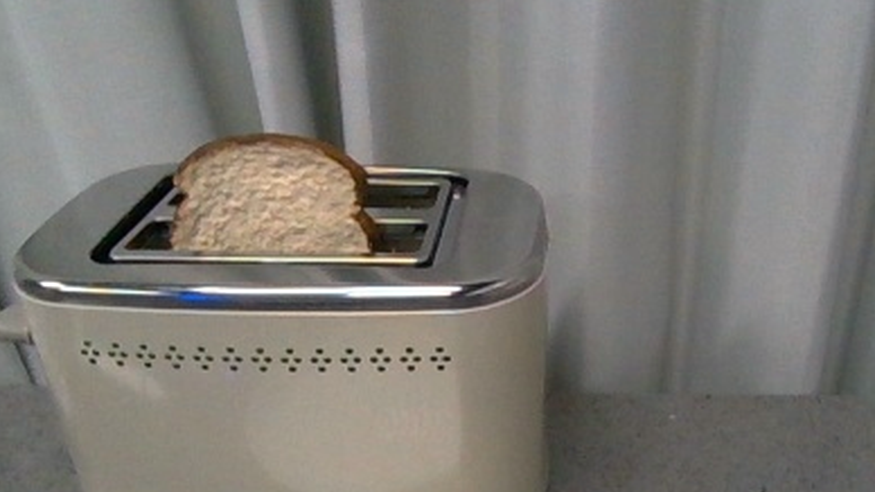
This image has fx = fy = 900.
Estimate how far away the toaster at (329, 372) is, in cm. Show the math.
Real span ≈ 23.5 cm
Edge pixels: (46, 372), (544, 372)
Span in pixels = 544 - 46 = 498 px
Distance = focal length × real span / span in pixels = 900 × 23.5 / 498 = 42.5 cm
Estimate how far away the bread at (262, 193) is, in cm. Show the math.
Real span ≈ 8.9 cm
Edge pixels: (182, 192), (364, 196)
Span in pixels = √((364 - 182)² + (196 - 192)²) = 182 px
Distance = focal length × real span / span in pixels = 900 × 8.9 / 182 = 44.0 cm
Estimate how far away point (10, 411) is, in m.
0.63
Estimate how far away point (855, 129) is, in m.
0.54
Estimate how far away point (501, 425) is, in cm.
43.9
